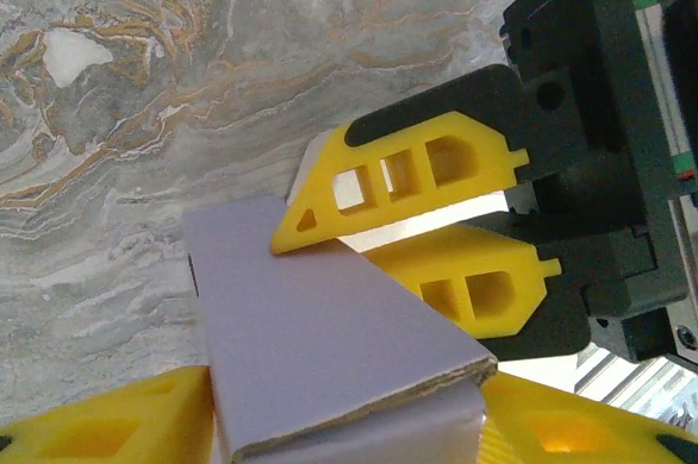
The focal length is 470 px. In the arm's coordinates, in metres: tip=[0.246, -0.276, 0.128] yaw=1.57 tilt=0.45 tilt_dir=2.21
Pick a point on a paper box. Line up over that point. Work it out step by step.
Paper box: pixel (347, 396)
Where the gripper would land: (329, 391)
Gap right in the image ≈ -0.006 m (measured parallel to the ground, though from here the point appears right of the landing spot)
Gap up in the image ≈ 0.013 m
Image right, in the arm's axes = (cos(yaw), sin(yaw)) = (cos(1.57), sin(1.57)) = (0.001, 1.000)
Image up, in the arm's axes = (-sin(yaw), cos(yaw)) = (-1.000, 0.001)
Move = gap right × image right + gap up × image up = -0.006 × (0.001, 1.000) + 0.013 × (-1.000, 0.001) = (-0.013, -0.006) m
Target = tip + move = (0.246, -0.276) + (-0.013, -0.006) = (0.233, -0.282) m
Distance to move = √((-0.013)² + (-0.006)²) = 0.014 m
Lined up before moving (within 0.02 m)? 0.014 < 0.02, so yes
